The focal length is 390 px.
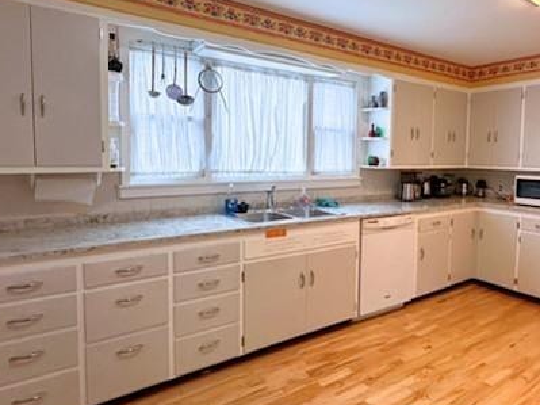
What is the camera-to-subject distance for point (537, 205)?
11.8 feet

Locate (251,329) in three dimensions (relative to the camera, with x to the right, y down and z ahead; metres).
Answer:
(-0.11, 0.86, 2.77)

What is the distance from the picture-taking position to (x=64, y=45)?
7.53 ft

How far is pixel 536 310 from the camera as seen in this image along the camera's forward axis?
3.41 metres

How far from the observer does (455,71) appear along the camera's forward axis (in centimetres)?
425

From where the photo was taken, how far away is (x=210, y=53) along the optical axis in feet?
9.68

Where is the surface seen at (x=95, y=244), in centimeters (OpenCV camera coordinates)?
(-89, 21, 222)

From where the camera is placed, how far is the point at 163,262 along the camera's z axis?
241 cm

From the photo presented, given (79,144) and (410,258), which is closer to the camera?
(79,144)

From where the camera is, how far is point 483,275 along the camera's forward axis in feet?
13.2

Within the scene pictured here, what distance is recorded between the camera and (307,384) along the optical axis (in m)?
2.52

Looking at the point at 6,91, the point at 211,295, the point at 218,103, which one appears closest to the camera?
the point at 6,91

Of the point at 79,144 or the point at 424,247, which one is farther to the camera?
the point at 424,247

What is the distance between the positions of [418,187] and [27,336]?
360 centimetres

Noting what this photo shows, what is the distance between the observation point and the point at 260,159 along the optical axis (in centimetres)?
339

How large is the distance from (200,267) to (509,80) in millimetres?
3787

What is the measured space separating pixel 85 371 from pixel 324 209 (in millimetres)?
2058

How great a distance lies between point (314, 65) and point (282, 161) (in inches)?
34.9

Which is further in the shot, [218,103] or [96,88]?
[218,103]

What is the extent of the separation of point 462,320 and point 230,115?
266 centimetres

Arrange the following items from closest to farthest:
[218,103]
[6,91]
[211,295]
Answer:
[6,91] → [211,295] → [218,103]

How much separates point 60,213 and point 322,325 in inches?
78.1

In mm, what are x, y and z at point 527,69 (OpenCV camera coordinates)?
(2749, -1417, 3737)
